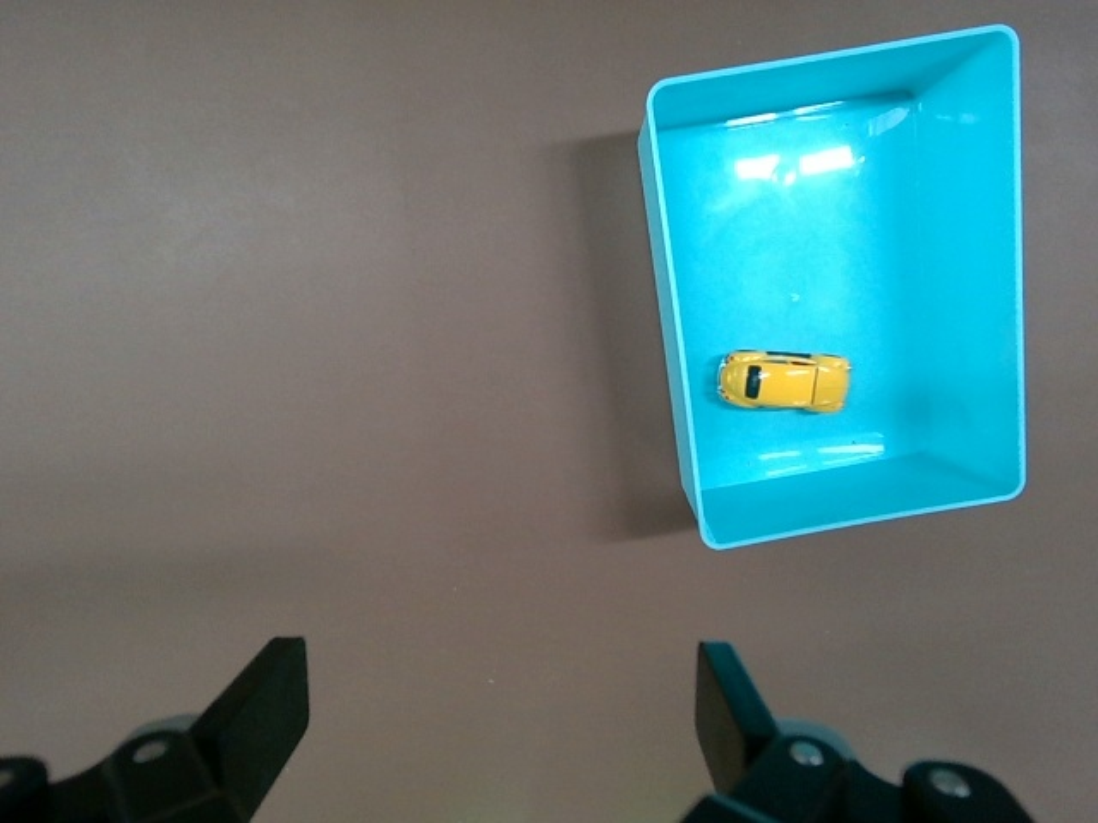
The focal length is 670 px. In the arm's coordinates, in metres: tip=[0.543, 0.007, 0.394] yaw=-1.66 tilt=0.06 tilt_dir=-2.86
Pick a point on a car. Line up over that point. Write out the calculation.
Car: pixel (784, 383)
Where the gripper would land: (525, 404)
Error right in the picture ≈ 0.210 m
Error up in the picture ≈ 0.019 m
Picture right, in the arm's axes = (cos(yaw), sin(yaw)) = (cos(-1.66), sin(-1.66)) = (-0.089, -0.996)
Picture up, in the arm's axes = (-sin(yaw), cos(yaw)) = (0.996, -0.089)
Move = error right × picture right + error up × picture up = 0.210 × (-0.089, -0.996) + 0.019 × (0.996, -0.089) = (0.000, -0.211) m
New position = tip + move = (0.543, 0.007) + (0.000, -0.211) = (0.543, -0.204) m
Distance to move = √(0.000² + (-0.211)²) = 0.211 m
Lined up already (within 0.02 m)? 0.211 ≥ 0.02, so no
